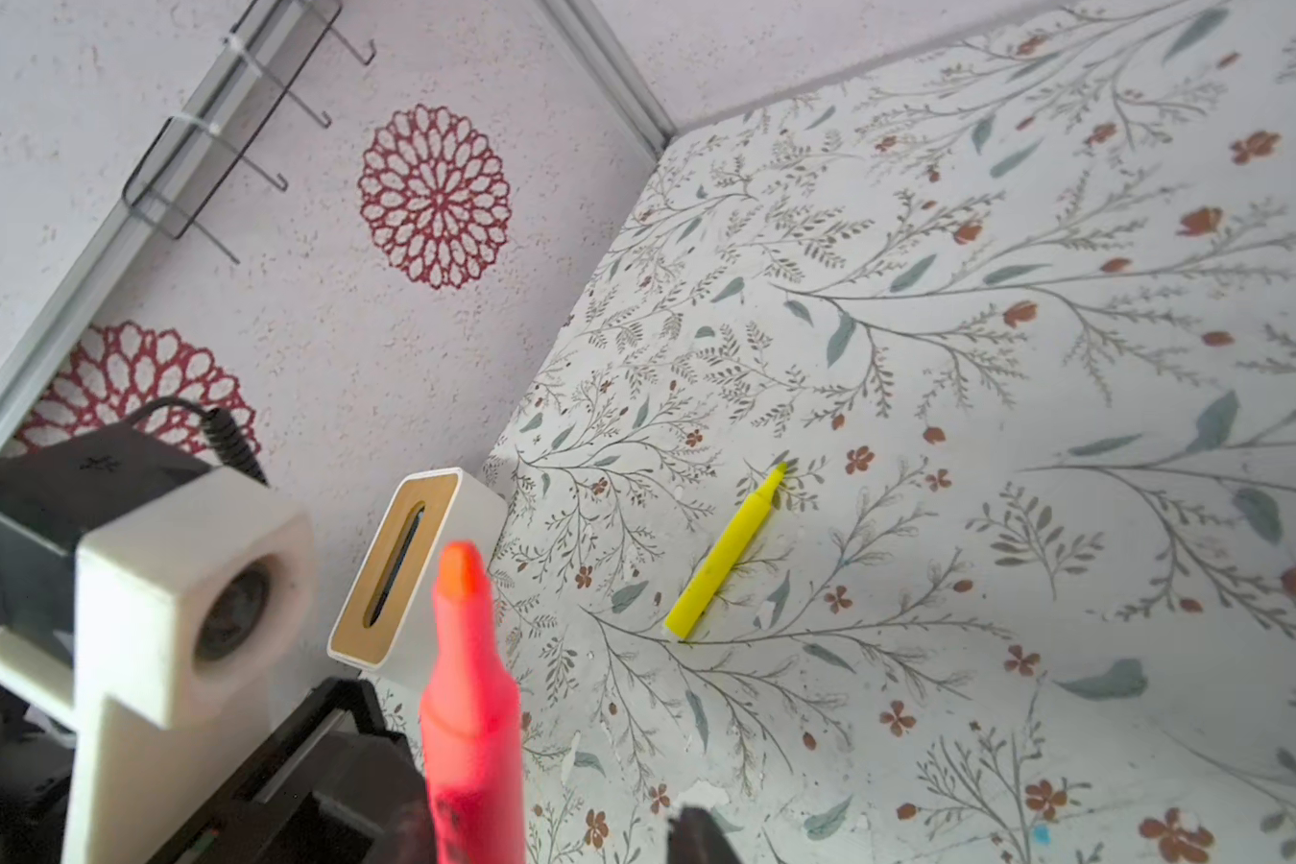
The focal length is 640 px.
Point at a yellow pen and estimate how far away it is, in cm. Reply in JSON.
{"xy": [726, 556], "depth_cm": 38.8}
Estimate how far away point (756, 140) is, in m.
0.601
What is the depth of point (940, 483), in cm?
32.6
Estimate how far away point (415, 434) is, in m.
0.720
